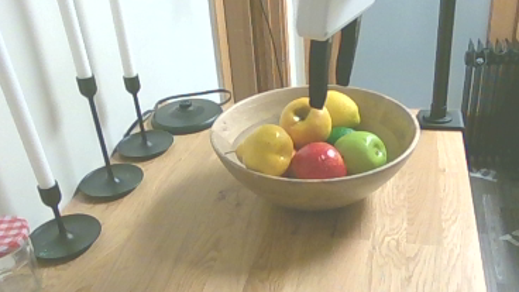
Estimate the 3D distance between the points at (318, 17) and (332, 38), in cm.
6.0
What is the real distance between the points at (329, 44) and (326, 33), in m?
0.040
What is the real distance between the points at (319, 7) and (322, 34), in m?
0.029
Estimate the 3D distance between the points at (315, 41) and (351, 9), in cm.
6.4
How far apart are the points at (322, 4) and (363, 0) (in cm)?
13.2
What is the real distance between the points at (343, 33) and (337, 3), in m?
0.125
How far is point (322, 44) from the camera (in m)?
0.637
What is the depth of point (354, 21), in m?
0.716
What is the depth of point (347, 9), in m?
0.643
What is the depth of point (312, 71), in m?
0.665
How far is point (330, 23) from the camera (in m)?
0.600
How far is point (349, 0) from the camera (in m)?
0.640
